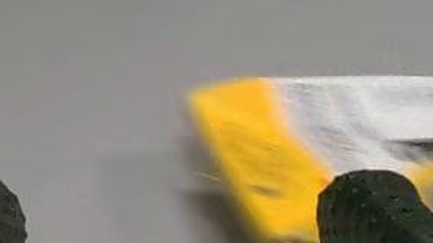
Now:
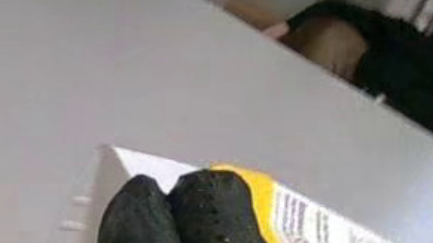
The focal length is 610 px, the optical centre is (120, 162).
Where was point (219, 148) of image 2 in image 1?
[237, 51]
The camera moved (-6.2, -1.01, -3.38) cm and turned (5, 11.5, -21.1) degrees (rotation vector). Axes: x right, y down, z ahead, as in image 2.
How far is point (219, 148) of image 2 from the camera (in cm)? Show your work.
In image 1: (237, 51)
Lens distortion: small
Without the rotation = (237, 51) rotated by (-5, -11.5, 21.1) degrees = (137, 132)
Disparity in x = 137 - 219 = -82 px
Pixels from centre = 137 - 120 = 17 px
Depth = (focal length * move right - pixels from centre * move ahead) / disparity = (610 * (-6.2) - 17 * (-3.38)) / (-82) = (-3782 - (-57.46)) / (-82) = -3724.54 / (-82) = 45.4 cm
